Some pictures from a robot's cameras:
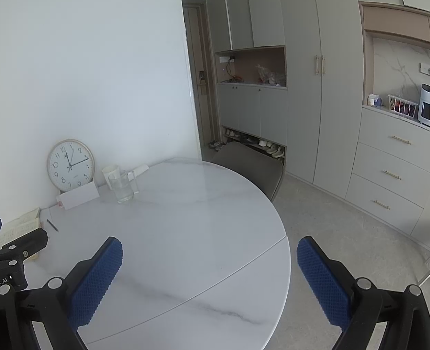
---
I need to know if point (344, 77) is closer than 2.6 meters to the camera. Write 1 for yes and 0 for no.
1

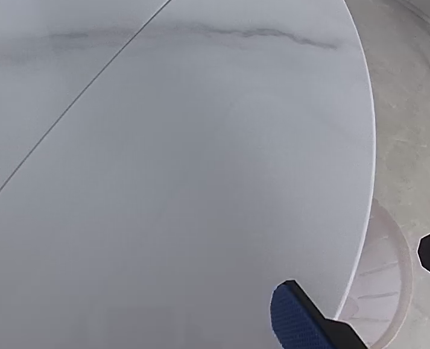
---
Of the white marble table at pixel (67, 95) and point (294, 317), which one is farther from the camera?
white marble table at pixel (67, 95)

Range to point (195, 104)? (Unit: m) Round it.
0.28

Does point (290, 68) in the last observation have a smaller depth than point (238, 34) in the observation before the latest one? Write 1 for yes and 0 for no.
1

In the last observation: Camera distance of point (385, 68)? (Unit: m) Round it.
1.46

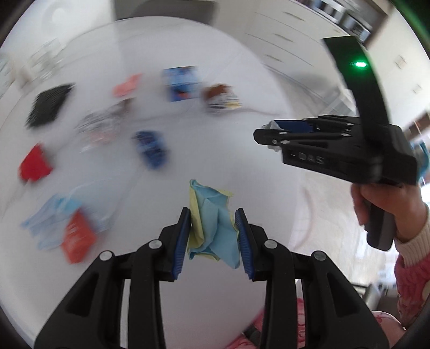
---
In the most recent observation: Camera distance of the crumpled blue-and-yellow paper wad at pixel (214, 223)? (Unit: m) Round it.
0.11

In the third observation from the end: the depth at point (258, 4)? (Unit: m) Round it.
1.66

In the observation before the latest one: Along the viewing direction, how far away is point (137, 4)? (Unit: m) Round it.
0.32

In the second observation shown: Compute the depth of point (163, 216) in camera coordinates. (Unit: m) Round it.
0.24

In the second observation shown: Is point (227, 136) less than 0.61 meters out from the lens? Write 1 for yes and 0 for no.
1

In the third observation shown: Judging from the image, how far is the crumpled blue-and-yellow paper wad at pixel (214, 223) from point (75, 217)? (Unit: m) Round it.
0.19

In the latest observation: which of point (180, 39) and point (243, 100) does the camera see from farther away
point (180, 39)

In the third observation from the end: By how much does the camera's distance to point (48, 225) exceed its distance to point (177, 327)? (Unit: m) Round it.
0.33

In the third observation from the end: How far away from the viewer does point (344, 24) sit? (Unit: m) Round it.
1.12

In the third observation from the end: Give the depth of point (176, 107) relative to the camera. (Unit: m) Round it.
1.11

